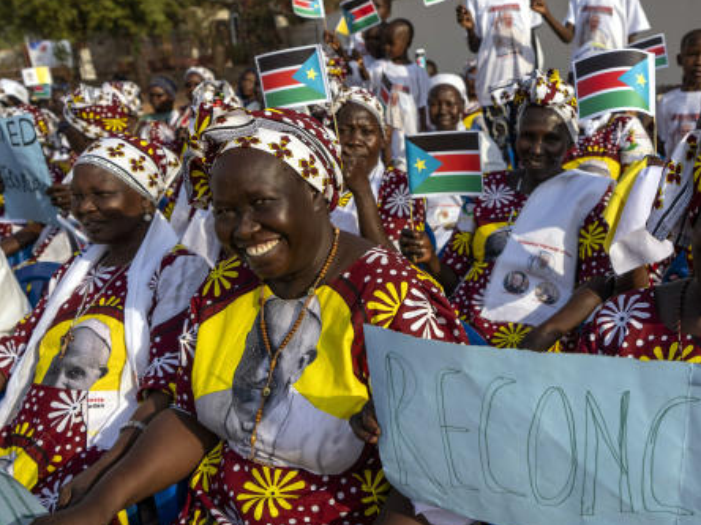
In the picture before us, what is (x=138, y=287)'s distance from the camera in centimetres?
298

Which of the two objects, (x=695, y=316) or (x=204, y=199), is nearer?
(x=695, y=316)

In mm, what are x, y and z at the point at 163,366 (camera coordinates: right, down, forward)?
(-647, 376, 2638)

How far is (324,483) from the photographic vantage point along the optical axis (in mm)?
2140

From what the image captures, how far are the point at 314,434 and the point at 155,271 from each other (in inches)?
47.9

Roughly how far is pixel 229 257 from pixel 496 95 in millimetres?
2676

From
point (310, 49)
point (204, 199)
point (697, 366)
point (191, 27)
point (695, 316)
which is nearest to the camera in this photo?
point (697, 366)

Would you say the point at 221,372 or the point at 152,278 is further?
the point at 152,278

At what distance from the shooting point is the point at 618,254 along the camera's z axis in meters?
2.99

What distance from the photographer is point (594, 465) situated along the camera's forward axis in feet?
5.09

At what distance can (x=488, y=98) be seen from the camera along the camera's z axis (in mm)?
8036

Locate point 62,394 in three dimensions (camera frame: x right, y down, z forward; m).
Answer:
(-1.07, 0.51, 2.88)

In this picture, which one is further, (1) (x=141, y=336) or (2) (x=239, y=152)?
(1) (x=141, y=336)

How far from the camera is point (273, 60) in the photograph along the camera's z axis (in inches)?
219

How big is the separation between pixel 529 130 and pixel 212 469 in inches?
97.0

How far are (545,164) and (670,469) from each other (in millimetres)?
2646

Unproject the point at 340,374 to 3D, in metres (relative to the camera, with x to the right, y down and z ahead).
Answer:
(-0.02, 0.33, 2.10)

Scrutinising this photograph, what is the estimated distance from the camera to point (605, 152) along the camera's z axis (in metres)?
3.62

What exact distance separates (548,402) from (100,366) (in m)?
1.89

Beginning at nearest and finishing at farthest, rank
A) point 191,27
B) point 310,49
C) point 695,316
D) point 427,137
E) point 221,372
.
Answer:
point 695,316 → point 221,372 → point 427,137 → point 310,49 → point 191,27

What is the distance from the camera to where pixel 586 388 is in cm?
154

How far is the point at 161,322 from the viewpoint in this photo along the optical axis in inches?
113

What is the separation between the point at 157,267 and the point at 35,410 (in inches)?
27.8
